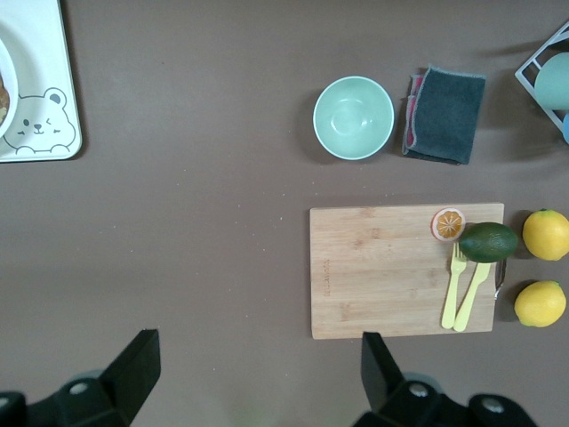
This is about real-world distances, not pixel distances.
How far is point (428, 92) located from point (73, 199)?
606mm

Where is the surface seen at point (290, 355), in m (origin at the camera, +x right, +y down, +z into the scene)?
(0.006, 0.260, 0.636)

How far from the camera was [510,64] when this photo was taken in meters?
0.545

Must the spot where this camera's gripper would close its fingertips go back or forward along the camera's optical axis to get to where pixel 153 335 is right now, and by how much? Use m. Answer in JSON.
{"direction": "back", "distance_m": 0.021}

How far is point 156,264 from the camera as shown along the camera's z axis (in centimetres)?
59.9

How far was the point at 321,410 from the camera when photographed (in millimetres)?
660

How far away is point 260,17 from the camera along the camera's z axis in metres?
0.527

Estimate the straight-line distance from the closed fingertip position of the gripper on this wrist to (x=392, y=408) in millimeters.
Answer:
79

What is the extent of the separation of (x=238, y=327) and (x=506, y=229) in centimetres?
47.6

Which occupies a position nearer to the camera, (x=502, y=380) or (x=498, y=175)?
(x=498, y=175)

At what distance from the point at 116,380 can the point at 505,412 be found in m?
0.117

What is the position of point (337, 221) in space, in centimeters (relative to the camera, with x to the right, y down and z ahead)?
(8.4, 1.2, 57.5)

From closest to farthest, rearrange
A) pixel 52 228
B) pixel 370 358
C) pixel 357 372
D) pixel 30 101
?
pixel 370 358 → pixel 30 101 → pixel 52 228 → pixel 357 372

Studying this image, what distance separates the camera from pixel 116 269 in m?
0.599

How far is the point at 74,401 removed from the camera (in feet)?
0.326

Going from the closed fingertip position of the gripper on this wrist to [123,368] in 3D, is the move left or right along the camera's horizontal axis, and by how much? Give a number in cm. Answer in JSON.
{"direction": "left", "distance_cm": 4.5}

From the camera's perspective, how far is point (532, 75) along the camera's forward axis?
544 millimetres

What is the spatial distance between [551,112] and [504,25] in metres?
0.159

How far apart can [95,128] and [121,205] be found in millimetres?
130

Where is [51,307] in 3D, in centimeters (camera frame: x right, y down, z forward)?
(-42.2, 16.5, 61.0)

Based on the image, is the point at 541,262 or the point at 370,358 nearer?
the point at 370,358

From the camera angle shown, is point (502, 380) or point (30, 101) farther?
point (502, 380)

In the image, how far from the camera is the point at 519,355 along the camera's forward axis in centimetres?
64.1

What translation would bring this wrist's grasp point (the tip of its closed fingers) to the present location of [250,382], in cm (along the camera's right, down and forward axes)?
(-5.8, 25.5, 48.2)

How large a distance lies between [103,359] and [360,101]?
64.3cm

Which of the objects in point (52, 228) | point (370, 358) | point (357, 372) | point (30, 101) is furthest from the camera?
point (357, 372)

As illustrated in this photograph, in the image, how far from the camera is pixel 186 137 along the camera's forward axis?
559mm
